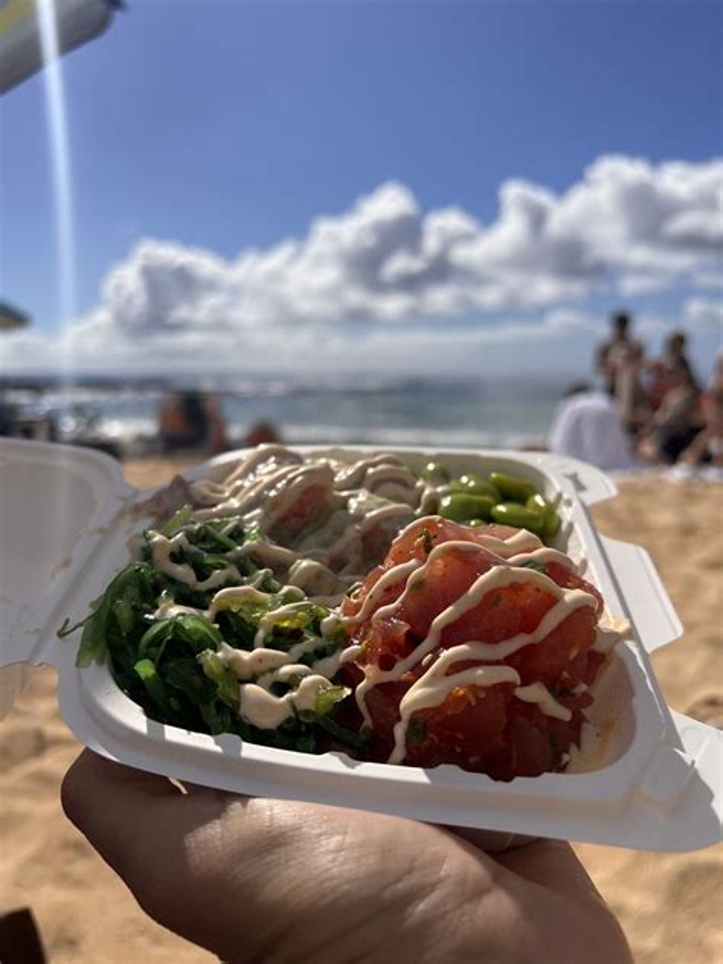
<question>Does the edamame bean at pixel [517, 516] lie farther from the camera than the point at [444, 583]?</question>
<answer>Yes.</answer>
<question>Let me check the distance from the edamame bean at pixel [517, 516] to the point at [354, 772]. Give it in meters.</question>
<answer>0.091 m.</answer>
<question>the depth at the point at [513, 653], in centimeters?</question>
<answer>24.3 cm.</answer>
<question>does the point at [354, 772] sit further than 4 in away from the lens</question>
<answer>Yes.</answer>
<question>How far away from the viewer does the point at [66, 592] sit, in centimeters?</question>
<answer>27.7 cm.</answer>
